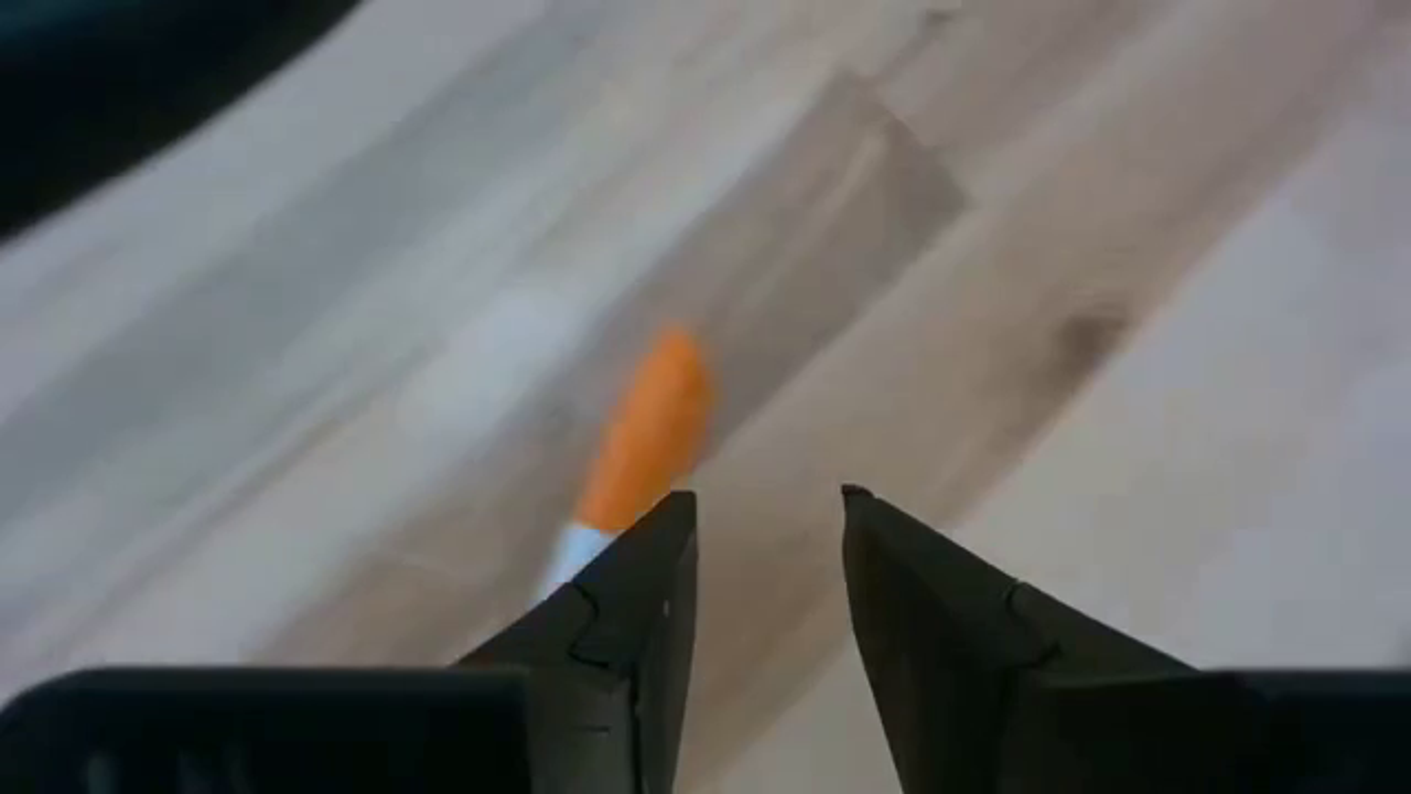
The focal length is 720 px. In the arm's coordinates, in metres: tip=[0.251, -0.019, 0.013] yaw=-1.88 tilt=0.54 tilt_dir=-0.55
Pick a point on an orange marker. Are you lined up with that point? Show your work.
Orange marker: at (644, 435)
Spot straight below the gripper: (744, 529)
Offset right in the picture: about -0.018 m
Offset up in the picture: about 0.017 m
Picture right, in the arm's axes = (cos(yaw), sin(yaw)) = (cos(-1.88), sin(-1.88)) = (-0.304, -0.953)
Picture up, in the arm's axes = (-sin(yaw), cos(yaw)) = (0.953, -0.304)
Move = offset right * picture right + offset up * picture up = -0.018 * (-0.304, -0.953) + 0.017 * (0.953, -0.304) = (0.022, 0.012) m
Target = tip + move = (0.251, -0.019) + (0.022, 0.012) = (0.273, -0.007) m
Distance to move = sqrt(0.022^2 + 0.012^2) = 0.025 m
Lined up (within 0.02 m)? 0.025 >= 0.02, so no
